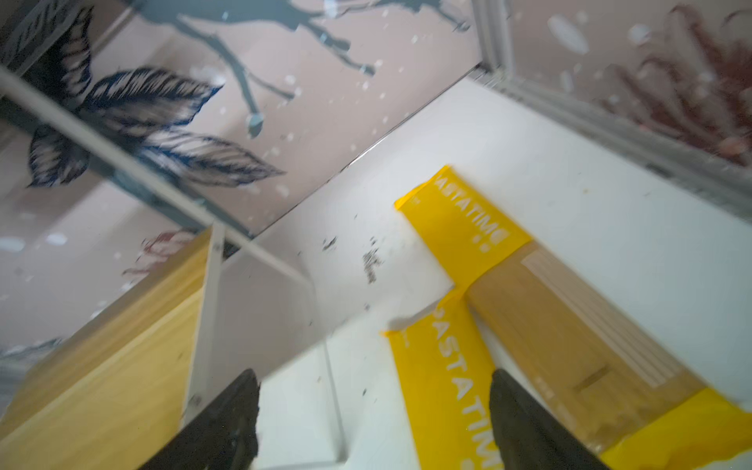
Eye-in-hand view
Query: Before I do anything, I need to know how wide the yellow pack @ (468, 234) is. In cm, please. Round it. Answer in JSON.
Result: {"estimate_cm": 8}
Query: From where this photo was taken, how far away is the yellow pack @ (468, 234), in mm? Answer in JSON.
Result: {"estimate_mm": 279}
